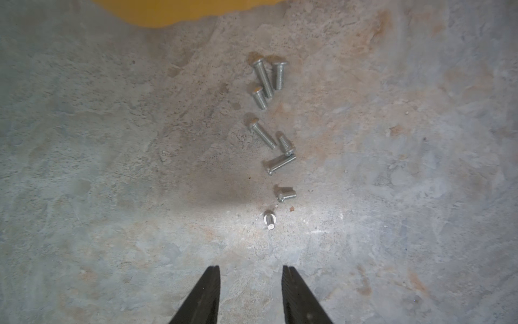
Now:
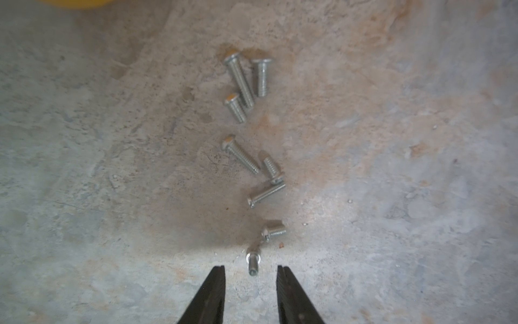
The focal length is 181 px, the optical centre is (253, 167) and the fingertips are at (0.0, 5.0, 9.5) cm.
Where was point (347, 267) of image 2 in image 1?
[345, 228]
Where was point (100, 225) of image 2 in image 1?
[148, 192]
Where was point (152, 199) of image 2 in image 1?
[191, 170]
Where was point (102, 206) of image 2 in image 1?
[151, 176]
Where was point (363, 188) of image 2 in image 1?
[355, 161]
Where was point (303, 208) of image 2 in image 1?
[309, 177]
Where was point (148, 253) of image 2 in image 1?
[184, 216]
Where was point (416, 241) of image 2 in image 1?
[399, 205]
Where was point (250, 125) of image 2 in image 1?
[269, 111]
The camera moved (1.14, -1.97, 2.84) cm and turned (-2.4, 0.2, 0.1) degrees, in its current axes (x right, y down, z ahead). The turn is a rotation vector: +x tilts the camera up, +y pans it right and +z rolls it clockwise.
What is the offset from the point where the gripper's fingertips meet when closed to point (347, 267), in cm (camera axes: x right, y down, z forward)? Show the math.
Same point in image 1: (345, 228)
Lens distortion: small
With the camera's turn undone = (345, 228) rotated by (2.4, -0.2, -0.1) degrees = (343, 219)
Shift in y = 219 - 267 = -48 px
Pixels from centre = 219 - 167 = 52 px
Depth = (focal length * move down - pixels from centre * move ahead) / shift = (181 * (-1.97) - 52 * 2.84) / (-48) = (-356.57 - 147.68) / (-48) = -504.25 / (-48) = 10.5 cm
Right of the camera ~ 5.4 cm
Down from the camera ~ 5.4 cm
Offset = (right, down, depth) - fingertips = (5.4, 5.4, 10.5) - (0.0, 5.0, 9.5) = (5.4, 0.4, 1.0) cm
Between the fingers? no
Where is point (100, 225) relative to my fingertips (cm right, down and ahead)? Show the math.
Same point in image 1: (148, 192)
Lens distortion: small
With the camera's turn undone = (148, 192) rotated by (2.4, -0.2, -0.1) degrees = (148, 185)
Shift in x = 148 - 100 = 48 px
Pixels from centre = 148 - 253 = -105 px
Depth = (focal length * move right - pixels from centre * move ahead) / shift = (181 * 1.14 - (-105) * 2.84) / 48 = (206.34 - (-298.2)) / 48 = 504.54 / 48 = 10.5 cm
Right of the camera ~ -8.9 cm
Down from the camera ~ 3.1 cm
Offset = (right, down, depth) - fingertips = (-8.9, 3.1, 10.5) - (0.0, 5.0, 9.5) = (-8.9, -1.9, 1.0) cm
Between the fingers? no
